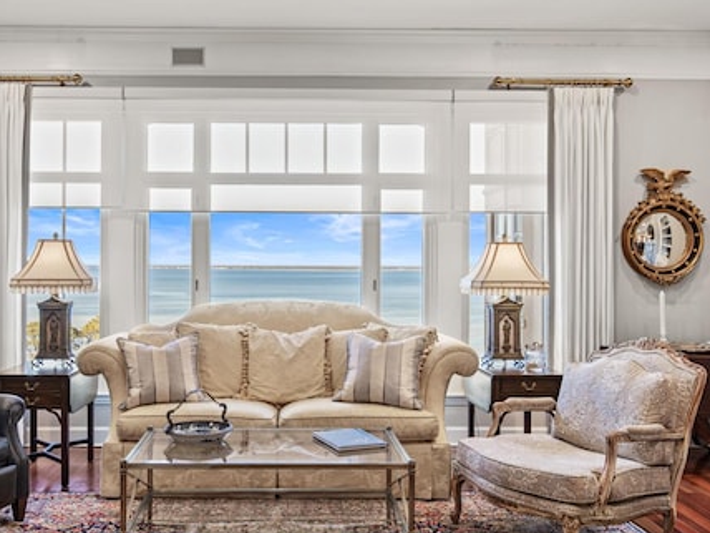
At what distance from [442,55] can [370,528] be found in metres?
3.12

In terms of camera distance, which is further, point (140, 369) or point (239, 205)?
point (239, 205)

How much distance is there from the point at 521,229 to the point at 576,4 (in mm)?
1442

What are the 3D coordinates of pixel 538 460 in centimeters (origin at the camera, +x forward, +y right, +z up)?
(298, 75, -80)

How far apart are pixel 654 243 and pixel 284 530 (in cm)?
327

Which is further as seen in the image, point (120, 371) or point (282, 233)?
point (282, 233)

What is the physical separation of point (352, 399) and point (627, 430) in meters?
1.44

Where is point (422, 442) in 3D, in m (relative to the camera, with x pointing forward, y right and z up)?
(3.66, 0.34, -0.91)

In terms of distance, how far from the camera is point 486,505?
3600 millimetres

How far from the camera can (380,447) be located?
2.96 m

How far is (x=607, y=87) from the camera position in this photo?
4760 millimetres

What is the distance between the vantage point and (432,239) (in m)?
4.75

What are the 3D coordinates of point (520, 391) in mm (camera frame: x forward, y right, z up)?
(3993, 906, -690)

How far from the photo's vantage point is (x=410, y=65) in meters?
4.66

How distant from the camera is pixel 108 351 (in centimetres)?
364

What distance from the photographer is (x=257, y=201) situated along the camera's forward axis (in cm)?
463

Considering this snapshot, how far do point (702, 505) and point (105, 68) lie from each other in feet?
14.0

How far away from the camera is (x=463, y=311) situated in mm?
4776

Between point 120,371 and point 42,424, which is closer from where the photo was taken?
point 120,371

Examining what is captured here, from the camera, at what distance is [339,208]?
467 centimetres

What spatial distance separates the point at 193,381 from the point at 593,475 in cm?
203
